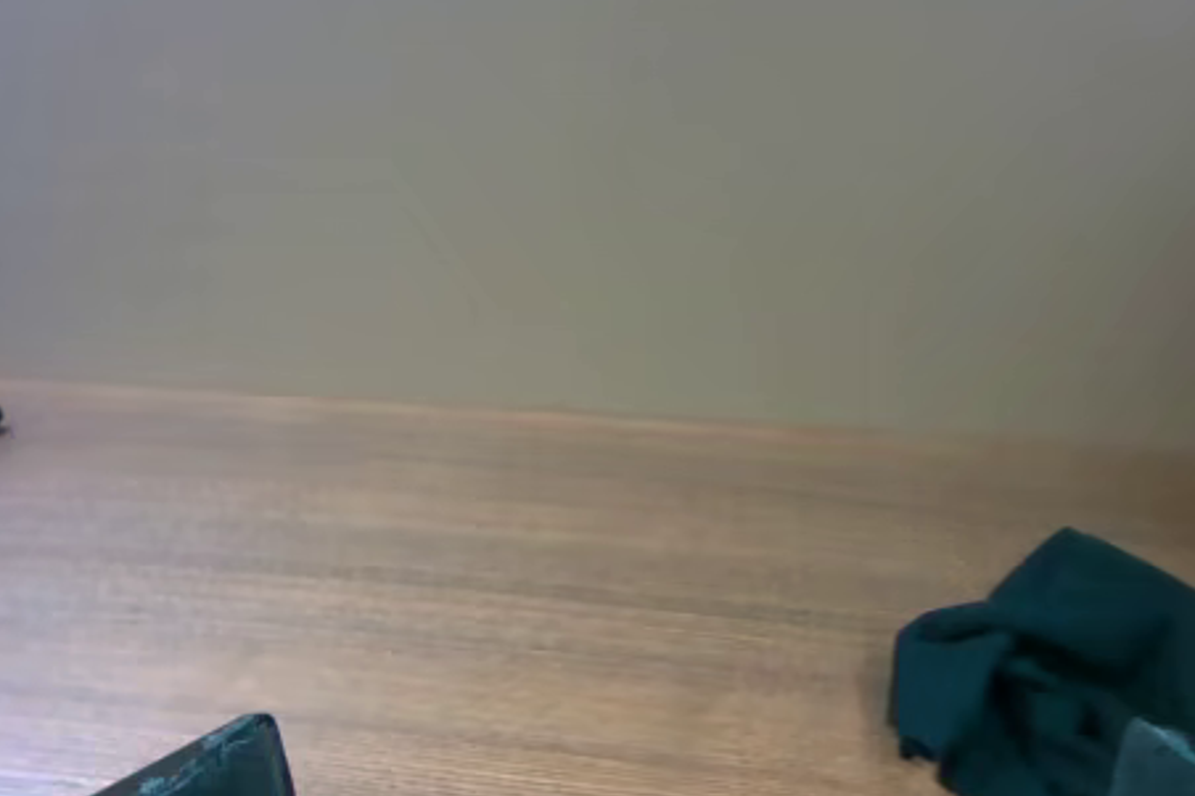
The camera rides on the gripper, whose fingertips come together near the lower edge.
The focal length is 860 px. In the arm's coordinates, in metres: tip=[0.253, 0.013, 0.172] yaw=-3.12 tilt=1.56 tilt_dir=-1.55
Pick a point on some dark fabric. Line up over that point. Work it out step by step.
Dark fabric: at (1095, 646)
Where the gripper would land: below the picture
Error right in the picture ~ 0.151 m
Error up in the picture ~ 0.201 m
Picture right, in the arm's axes = (cos(yaw), sin(yaw)) = (cos(-3.12), sin(-3.12)) = (-1.000, -0.022)
Picture up, in the arm's axes = (-sin(yaw), cos(yaw)) = (0.022, -1.000)
Move = error right * picture right + error up * picture up = 0.151 * (-1.000, -0.022) + 0.201 * (0.022, -1.000) = (-0.147, -0.204) m
Target = tip + move = (0.253, 0.013) + (-0.147, -0.204) = (0.106, -0.191) m
Distance to move = sqrt((-0.147)**2 + (-0.204)**2) = 0.251 m
Lined up already (within 0.02 m)? 0.251 >= 0.02, so no
